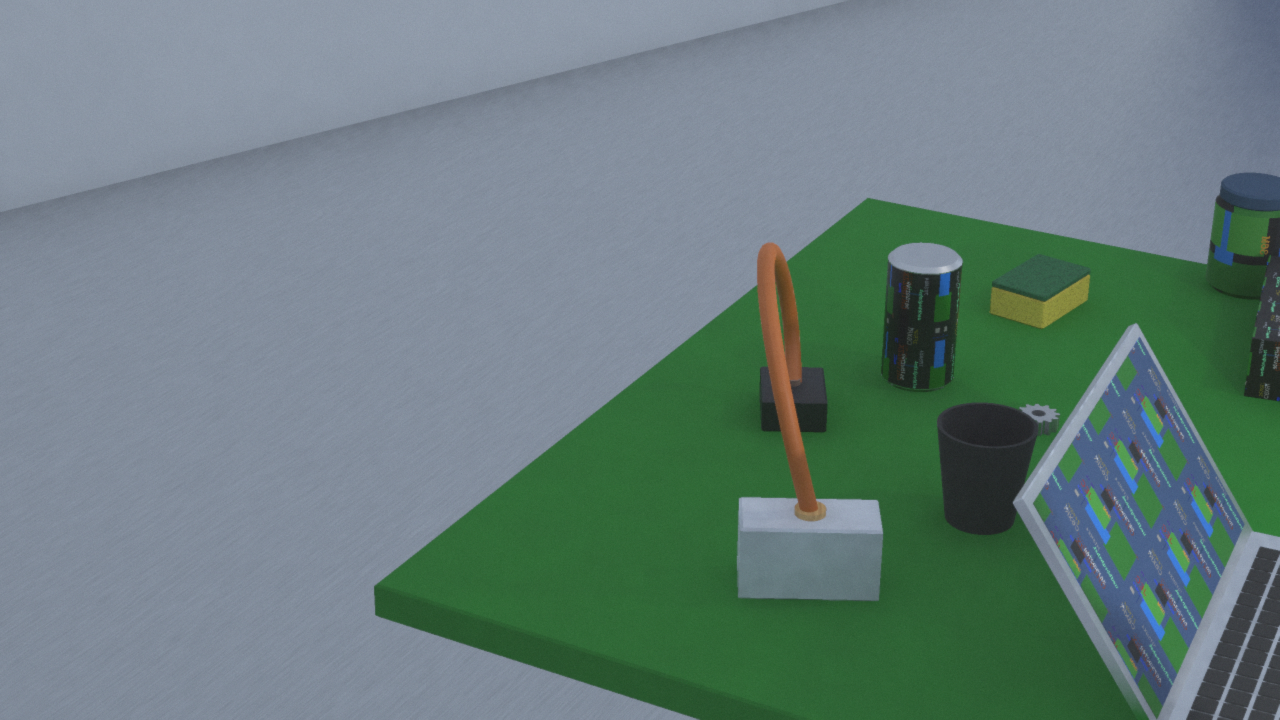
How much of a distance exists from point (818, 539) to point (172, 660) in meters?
1.620

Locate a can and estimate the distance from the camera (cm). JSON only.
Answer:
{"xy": [921, 316], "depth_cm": 191.5}

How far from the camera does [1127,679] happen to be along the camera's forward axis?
4.743 ft

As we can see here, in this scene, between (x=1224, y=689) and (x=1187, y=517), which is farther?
(x=1187, y=517)

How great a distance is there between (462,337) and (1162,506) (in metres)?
2.486

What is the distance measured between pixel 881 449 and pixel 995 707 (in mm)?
387

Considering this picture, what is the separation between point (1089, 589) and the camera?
1.450 meters

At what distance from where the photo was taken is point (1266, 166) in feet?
15.841

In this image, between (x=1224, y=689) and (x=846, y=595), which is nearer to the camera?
(x=1224, y=689)

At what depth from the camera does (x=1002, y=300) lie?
6.866 feet

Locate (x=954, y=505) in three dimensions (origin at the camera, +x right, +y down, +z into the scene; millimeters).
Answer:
(250, 116, 1718)

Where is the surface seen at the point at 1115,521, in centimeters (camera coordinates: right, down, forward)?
(33.5, 11.4, 152.0)

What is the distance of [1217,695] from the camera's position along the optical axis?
149.6cm

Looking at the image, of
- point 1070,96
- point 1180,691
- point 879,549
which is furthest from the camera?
point 1070,96

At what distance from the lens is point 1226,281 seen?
2.144 m

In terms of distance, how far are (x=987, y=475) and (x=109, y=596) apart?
1811mm

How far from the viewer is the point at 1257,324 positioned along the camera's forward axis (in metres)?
1.950

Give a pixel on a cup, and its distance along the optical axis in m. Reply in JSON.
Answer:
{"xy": [983, 464], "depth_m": 1.682}

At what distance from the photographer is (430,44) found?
5.103m
